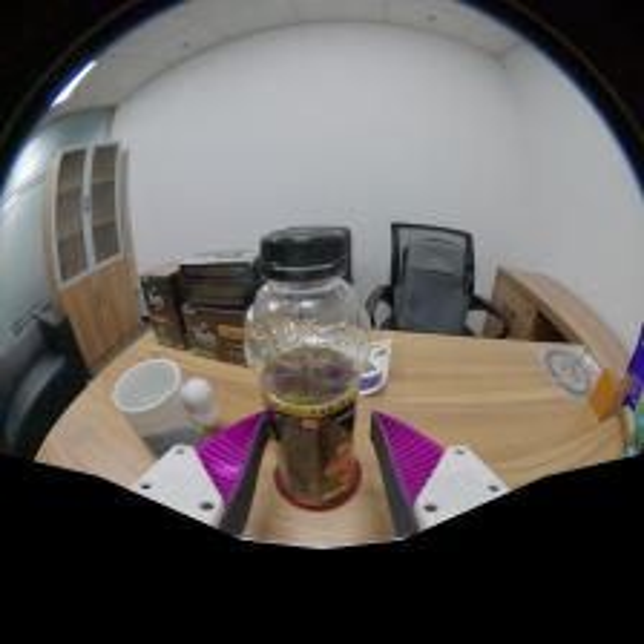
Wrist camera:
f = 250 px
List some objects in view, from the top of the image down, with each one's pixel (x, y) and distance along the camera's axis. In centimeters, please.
1. black office chair: [429, 288], 97.6 cm
2. brown cardboard box: [162, 288], 36.6 cm
3. wooden cabinet: [521, 314], 82.4 cm
4. brown cardboard box: [214, 332], 37.0 cm
5. clear plastic bottle: [309, 334], 10.5 cm
6. white mug: [165, 409], 19.2 cm

